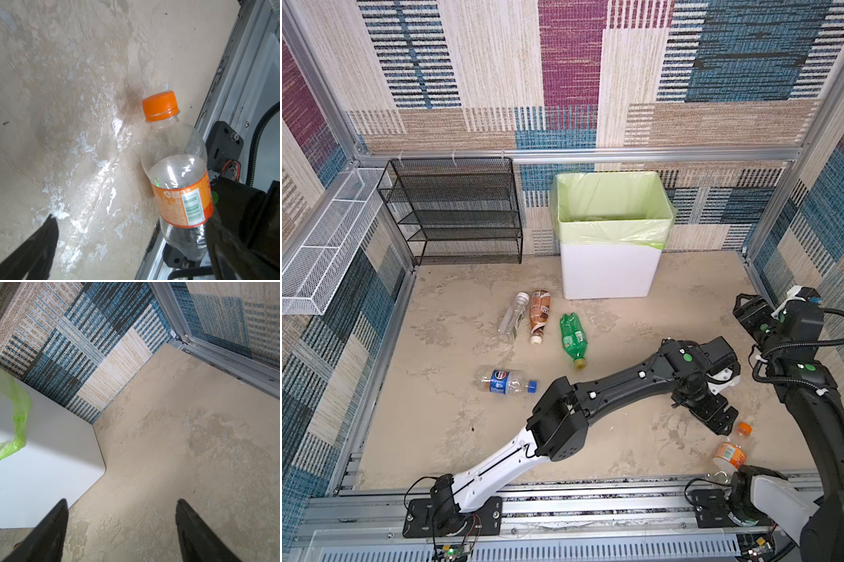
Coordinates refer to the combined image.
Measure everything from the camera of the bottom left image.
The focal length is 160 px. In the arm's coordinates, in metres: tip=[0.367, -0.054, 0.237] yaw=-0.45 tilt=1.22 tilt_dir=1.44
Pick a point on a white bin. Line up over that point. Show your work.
White bin: at (36, 476)
Spot straight below the gripper: (219, 529)
Gap right in the picture ≈ -0.280 m
Gap up in the picture ≈ 0.093 m
Picture right, in the arm's axes = (cos(yaw), sin(yaw)) = (cos(-0.45), sin(-0.45)) = (0.900, -0.435)
Picture up, in the arm's axes = (-sin(yaw), cos(yaw)) = (0.435, 0.900)
Move = gap right × picture right + gap up × picture up = -0.280 × (0.900, -0.435) + 0.093 × (0.435, 0.900) = (-0.212, 0.206) m
Goal = tip + move = (0.367, -0.054) + (-0.212, 0.206) = (0.155, 0.152) m
Distance to move = √((-0.212)² + 0.206²) = 0.296 m
Lined up before the move (within 0.02 m)? 0.296 ≥ 0.02, so no
